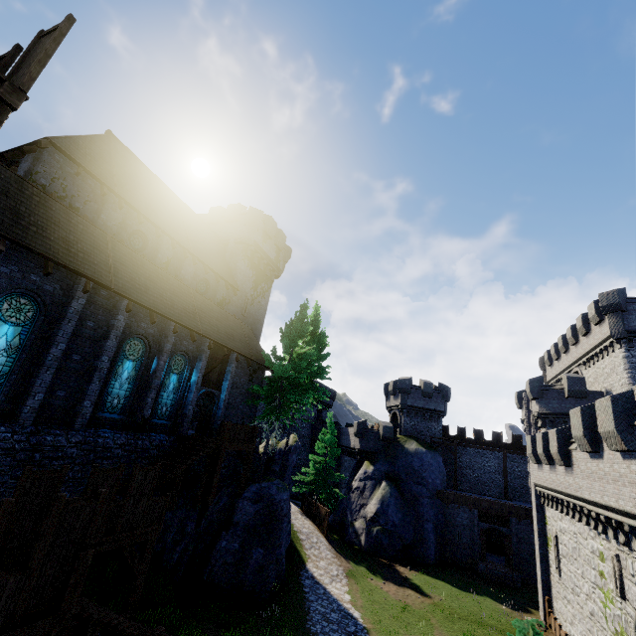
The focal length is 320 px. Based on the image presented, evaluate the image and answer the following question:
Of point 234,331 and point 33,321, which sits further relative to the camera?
point 234,331

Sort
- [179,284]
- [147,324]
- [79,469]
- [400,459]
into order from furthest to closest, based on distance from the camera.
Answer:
[400,459]
[179,284]
[147,324]
[79,469]

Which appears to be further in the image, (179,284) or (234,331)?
(234,331)

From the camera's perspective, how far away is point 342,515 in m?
34.9

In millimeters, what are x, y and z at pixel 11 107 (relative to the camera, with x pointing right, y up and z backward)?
(-5509, 3777, -5715)

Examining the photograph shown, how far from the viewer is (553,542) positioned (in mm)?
20547

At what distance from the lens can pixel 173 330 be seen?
686 inches

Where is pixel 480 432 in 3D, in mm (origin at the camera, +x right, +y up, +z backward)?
(20070, -14178, -39281)

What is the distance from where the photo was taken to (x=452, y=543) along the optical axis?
1179 inches

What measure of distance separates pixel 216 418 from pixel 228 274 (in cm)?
1210

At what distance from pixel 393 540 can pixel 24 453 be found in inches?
1136

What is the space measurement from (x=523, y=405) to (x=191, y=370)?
36.1 meters

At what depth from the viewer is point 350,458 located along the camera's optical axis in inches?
1683

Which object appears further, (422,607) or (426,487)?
(426,487)

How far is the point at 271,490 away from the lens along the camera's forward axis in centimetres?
1925

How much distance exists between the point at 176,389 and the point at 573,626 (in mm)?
25219

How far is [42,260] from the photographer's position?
12195mm

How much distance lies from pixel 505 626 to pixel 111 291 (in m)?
29.3

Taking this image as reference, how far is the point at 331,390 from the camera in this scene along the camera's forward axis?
58438 mm

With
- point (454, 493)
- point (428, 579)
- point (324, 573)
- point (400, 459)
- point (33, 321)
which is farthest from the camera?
point (400, 459)

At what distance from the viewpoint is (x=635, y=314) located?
24734 millimetres

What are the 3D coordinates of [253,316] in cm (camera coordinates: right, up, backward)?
(-621, 14, -3080)

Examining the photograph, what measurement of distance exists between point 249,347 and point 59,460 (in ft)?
46.6
